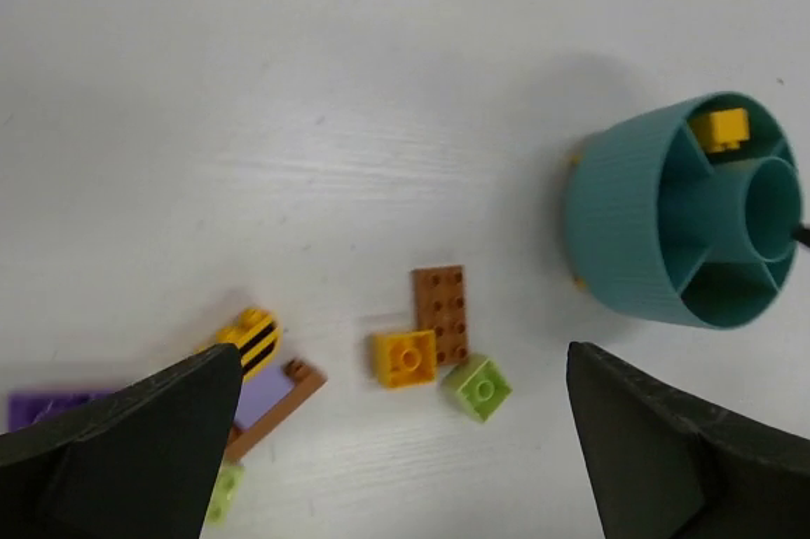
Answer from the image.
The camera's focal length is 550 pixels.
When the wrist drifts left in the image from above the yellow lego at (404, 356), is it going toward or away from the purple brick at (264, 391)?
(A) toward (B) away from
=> A
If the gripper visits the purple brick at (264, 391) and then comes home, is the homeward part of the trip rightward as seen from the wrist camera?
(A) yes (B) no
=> A
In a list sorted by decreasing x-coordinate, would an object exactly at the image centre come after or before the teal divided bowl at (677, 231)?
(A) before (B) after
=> B
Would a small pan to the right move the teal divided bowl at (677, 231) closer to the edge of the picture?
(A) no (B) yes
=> A
